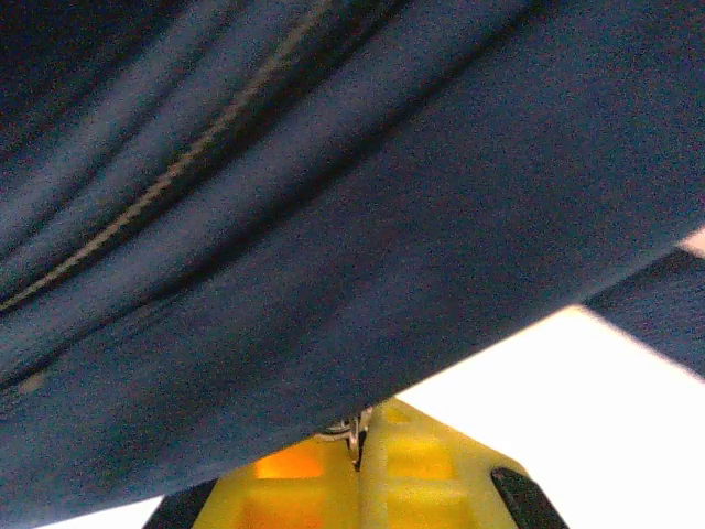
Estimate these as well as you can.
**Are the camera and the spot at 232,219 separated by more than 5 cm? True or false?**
True.

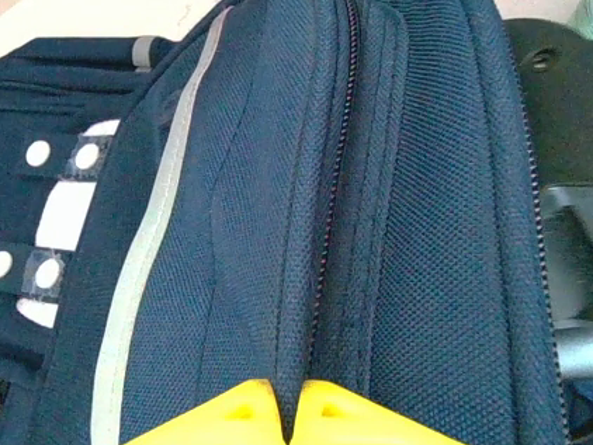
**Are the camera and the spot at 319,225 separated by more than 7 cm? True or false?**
True.

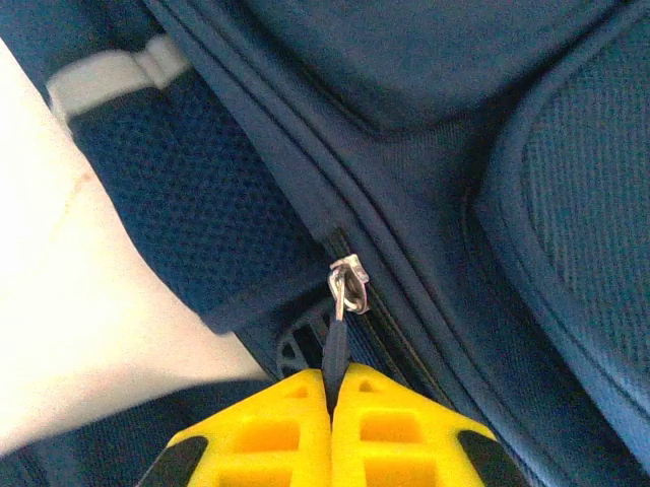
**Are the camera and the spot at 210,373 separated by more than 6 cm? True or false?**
True.

